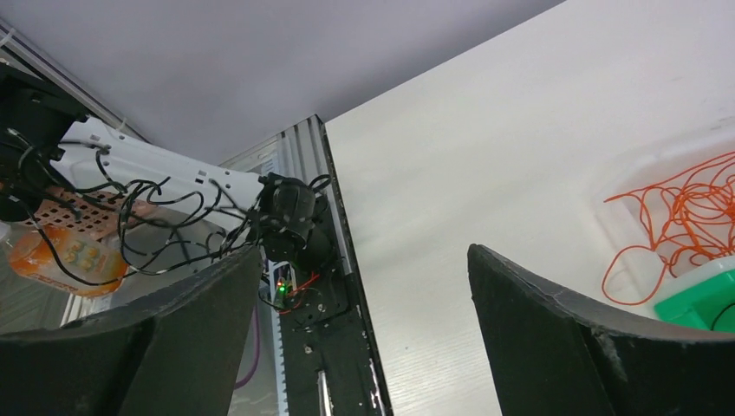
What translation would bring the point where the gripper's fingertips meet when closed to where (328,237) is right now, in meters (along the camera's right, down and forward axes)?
(-0.051, 0.023, 0.377)

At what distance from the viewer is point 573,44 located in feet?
1.838

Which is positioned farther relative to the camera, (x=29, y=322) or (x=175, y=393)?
(x=29, y=322)

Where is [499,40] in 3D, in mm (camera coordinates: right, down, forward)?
(227, -286, 631)

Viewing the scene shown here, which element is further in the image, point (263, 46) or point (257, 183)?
point (263, 46)

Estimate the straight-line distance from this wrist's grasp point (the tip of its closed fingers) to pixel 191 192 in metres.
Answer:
0.304

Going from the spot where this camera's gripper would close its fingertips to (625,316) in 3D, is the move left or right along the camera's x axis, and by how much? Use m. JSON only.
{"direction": "right", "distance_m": 0.057}

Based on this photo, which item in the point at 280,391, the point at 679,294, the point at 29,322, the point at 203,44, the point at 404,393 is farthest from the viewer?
the point at 29,322

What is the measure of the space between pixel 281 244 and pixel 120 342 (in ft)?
1.193

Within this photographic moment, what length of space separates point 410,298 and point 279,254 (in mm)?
166

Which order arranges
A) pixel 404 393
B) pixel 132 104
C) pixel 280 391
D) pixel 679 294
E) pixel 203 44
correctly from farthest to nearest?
pixel 132 104 → pixel 203 44 → pixel 280 391 → pixel 404 393 → pixel 679 294

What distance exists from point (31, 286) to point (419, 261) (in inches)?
114.06

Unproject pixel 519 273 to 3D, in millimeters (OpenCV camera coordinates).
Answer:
(45, 19, 108)

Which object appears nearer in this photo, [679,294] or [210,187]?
[679,294]

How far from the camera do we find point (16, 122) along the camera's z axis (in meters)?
0.339

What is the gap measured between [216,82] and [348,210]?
0.326 metres

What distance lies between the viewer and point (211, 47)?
0.592 metres

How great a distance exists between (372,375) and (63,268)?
1.725 ft

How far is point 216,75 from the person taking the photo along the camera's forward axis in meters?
0.629

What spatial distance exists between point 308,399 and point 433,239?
243 millimetres

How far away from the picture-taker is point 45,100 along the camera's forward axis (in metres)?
0.357

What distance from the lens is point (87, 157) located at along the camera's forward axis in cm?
35.6

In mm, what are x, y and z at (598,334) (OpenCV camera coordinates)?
(41, 22, 66)

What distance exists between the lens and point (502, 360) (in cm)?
11.3

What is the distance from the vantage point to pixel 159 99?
25.09 inches

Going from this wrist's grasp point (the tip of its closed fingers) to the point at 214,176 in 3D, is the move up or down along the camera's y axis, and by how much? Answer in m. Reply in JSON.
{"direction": "up", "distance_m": 0.053}

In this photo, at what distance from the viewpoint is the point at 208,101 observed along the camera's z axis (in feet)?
2.172
